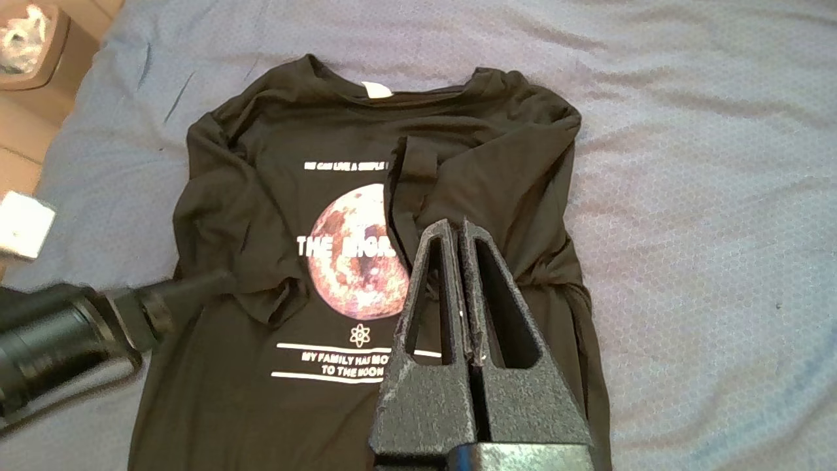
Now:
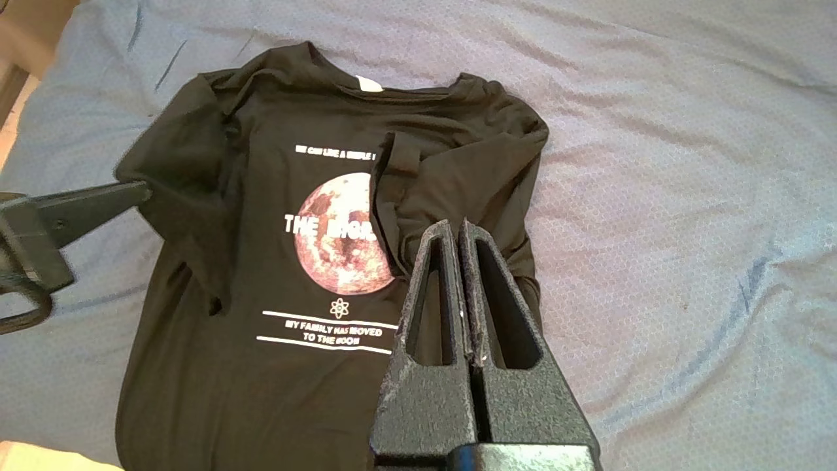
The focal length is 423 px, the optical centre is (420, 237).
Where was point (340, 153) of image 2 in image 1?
[351, 166]
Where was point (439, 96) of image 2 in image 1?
[454, 94]
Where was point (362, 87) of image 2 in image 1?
[370, 95]
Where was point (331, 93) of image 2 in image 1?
[338, 104]
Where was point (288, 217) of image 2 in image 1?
[300, 239]
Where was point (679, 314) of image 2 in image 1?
[772, 316]
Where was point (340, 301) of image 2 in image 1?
[360, 327]
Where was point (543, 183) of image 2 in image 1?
[580, 176]
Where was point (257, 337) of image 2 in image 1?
[272, 374]
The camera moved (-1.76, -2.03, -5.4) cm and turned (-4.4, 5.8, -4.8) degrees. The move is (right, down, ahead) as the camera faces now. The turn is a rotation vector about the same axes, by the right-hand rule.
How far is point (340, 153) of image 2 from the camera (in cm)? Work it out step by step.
Match in image 1: (351, 166)
Lens distortion: small
With the camera's turn undone = (351, 166) rotated by (4.4, -5.8, 4.8) degrees = (313, 123)
Shift in y = 123 − 153 = -30 px
Pixels from centre = 123 − 237 = -114 px
Depth = (focal length × move down − pixels from centre × move ahead) ÷ shift = (423 × (-2.03) − (-114) × (-5.4)) ÷ (-30) = (-858.69 − 615.6) ÷ (-30) = -1474.29 ÷ (-30) = 49.1 cm
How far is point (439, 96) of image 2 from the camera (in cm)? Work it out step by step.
Match in image 1: (454, 94)
Lens distortion: small
With the camera's turn undone = (454, 94) rotated by (4.4, -5.8, 4.8) degrees = (425, 59)
Shift in y = 59 − 96 = -37 px
Pixels from centre = 59 − 237 = -178 px
Depth = (focal length × move down − pixels from centre × move ahead) ÷ shift = (423 × (-2.03) − (-178) × (-5.4)) ÷ (-37) = (-858.69 − 961.2) ÷ (-37) = -1819.89 ÷ (-37) = 49.2 cm
